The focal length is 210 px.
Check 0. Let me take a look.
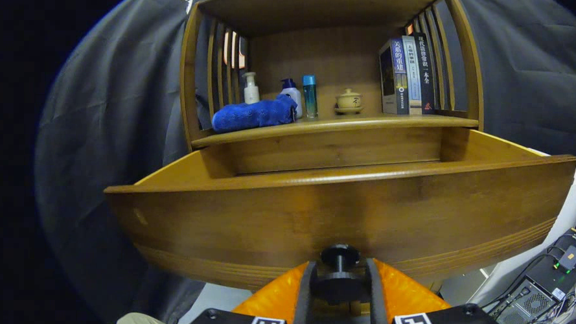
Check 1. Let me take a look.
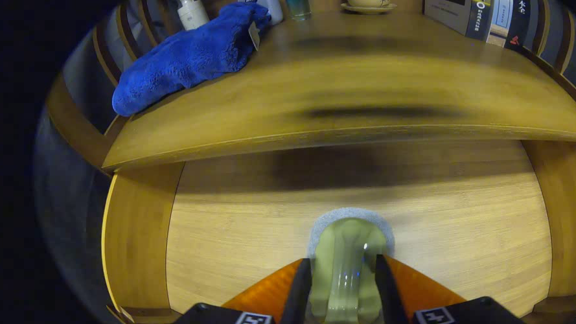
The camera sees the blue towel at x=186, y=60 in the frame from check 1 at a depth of 14.1 cm.
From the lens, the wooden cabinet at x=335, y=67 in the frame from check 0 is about 61.2 cm away.
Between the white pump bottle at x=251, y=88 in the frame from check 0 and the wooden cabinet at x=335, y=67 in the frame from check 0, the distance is 27.4 cm.
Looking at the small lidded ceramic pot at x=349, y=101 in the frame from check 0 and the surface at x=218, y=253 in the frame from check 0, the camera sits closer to the surface at x=218, y=253 in the frame from check 0.
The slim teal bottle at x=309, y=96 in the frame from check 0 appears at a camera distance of 58.8 cm.
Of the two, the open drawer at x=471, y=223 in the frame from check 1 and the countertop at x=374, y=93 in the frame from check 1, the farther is the open drawer.
